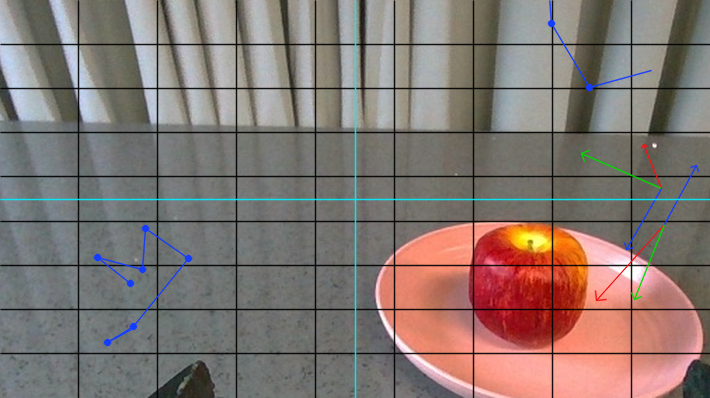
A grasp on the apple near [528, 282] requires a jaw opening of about seven centimetres.
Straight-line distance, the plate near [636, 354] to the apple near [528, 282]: nine centimetres.
